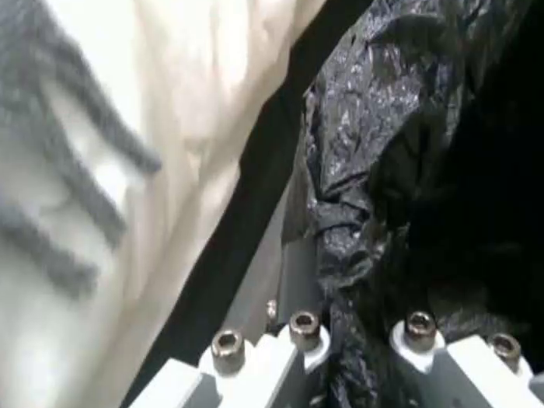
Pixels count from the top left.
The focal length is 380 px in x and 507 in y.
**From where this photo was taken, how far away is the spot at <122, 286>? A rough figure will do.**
Approx. 25 cm

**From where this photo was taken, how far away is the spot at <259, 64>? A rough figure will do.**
Approx. 41 cm

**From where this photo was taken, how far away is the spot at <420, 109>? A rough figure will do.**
Approx. 11 cm

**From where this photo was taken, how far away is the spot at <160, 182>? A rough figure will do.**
Approx. 29 cm

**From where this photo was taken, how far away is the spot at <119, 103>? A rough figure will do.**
Approx. 26 cm

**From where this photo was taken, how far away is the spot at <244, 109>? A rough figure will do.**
Approx. 40 cm

